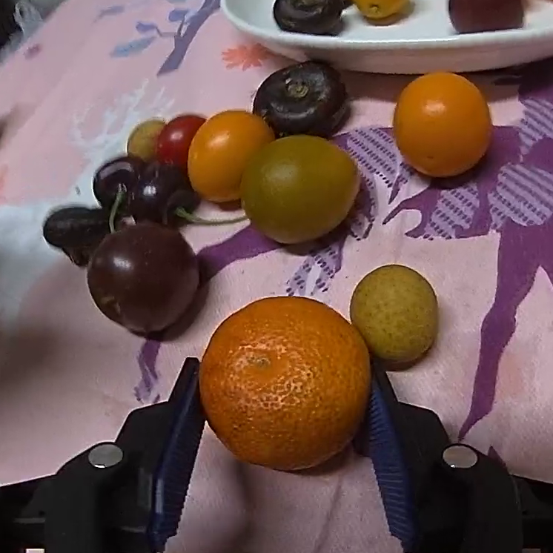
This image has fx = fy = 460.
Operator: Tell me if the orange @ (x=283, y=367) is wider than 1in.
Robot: Yes
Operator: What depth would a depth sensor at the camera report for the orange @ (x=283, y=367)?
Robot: 4.0in
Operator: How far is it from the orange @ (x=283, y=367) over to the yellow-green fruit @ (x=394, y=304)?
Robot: 1.4in
